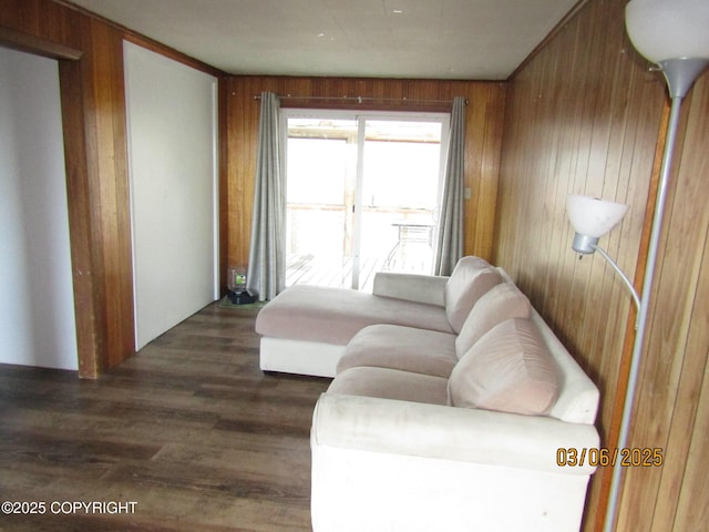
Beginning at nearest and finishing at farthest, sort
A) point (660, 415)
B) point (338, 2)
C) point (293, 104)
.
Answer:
point (660, 415) < point (338, 2) < point (293, 104)

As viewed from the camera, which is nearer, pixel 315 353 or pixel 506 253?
pixel 315 353

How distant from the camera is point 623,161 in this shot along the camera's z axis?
1868 mm

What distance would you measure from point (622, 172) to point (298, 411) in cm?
211

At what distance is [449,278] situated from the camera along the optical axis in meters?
3.72

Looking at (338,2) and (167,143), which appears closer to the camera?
(338,2)

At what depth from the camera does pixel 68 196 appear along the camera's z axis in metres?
3.10

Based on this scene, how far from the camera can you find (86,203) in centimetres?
310

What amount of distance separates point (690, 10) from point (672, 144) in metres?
0.33

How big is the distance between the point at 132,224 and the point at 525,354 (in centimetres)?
296

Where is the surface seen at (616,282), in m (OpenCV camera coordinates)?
(0.97, 0.06, 1.81)

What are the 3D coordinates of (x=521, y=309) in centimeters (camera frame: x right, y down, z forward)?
(79, 21, 232)

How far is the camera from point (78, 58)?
2955 mm

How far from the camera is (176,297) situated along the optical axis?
4375mm

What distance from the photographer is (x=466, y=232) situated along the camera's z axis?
5047mm

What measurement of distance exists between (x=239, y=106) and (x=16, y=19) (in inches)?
106

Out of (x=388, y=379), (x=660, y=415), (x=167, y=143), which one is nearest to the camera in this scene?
(x=660, y=415)

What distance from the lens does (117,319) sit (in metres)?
3.50

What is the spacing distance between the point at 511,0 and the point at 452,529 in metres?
2.51

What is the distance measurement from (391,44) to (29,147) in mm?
2554

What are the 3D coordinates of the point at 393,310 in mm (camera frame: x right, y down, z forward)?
(276, 315, 3424)

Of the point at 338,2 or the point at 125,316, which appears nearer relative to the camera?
the point at 338,2

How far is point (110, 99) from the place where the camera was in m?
3.25
